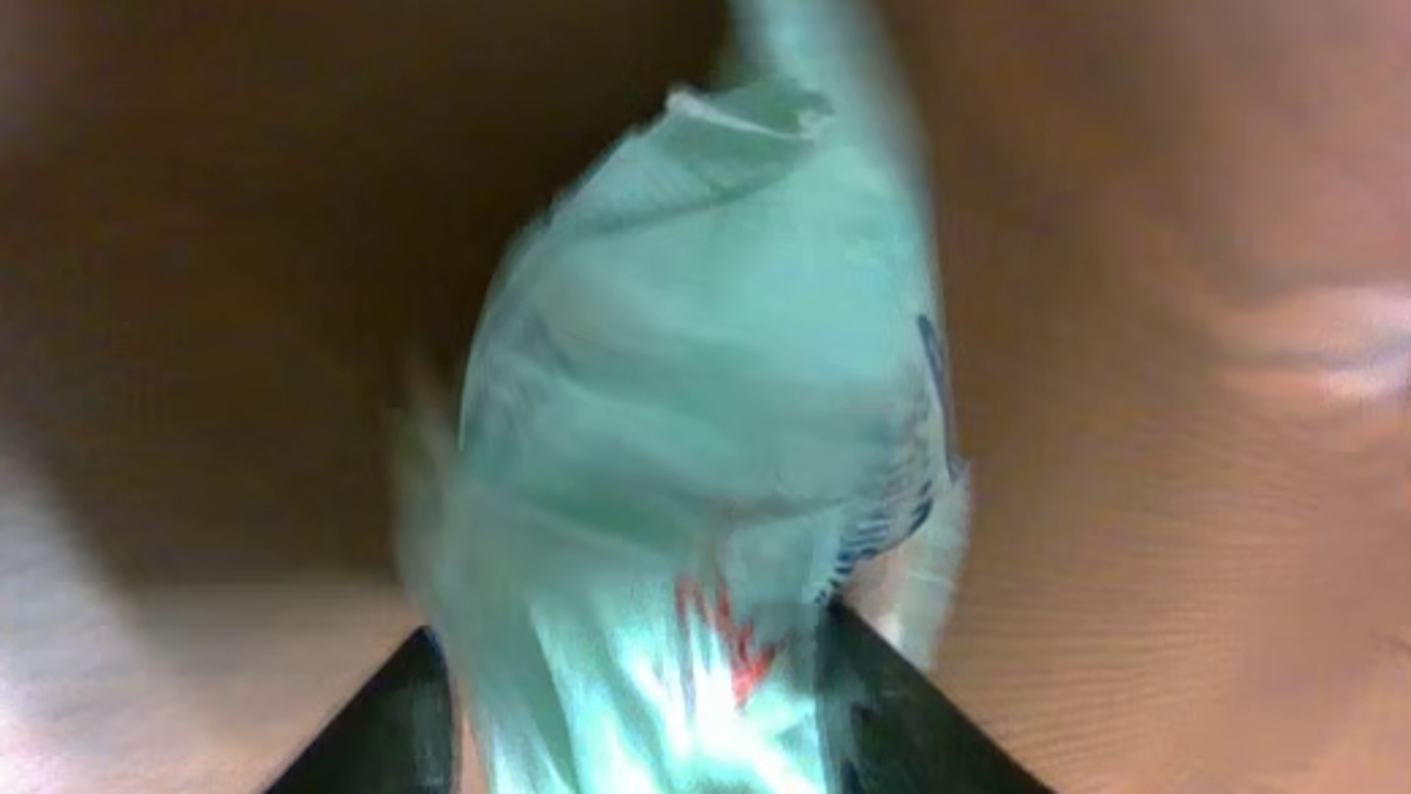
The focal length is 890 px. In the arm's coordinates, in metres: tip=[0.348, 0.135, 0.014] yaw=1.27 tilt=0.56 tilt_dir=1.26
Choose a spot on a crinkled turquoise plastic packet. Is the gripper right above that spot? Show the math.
Crinkled turquoise plastic packet: pixel (691, 458)
Going straight down, the gripper lands at: (612, 695)
Gap right in the picture ~ 0.011 m
Gap up in the picture ~ 0.024 m
Picture right, in the arm's axes = (cos(yaw), sin(yaw)) = (cos(1.27), sin(1.27)) = (0.296, 0.955)
Picture up, in the arm's axes = (-sin(yaw), cos(yaw)) = (-0.955, 0.296)
Move = gap right * picture right + gap up * picture up = 0.011 * (0.296, 0.955) + 0.024 * (-0.955, 0.296) = (-0.020, 0.018) m
Target = tip + move = (0.348, 0.135) + (-0.020, 0.018) = (0.328, 0.153) m
Length of the move = sqrt((-0.020)**2 + 0.018**2) = 0.027 m
Lined up (within 0.02 m)? 0.027 >= 0.02, so no
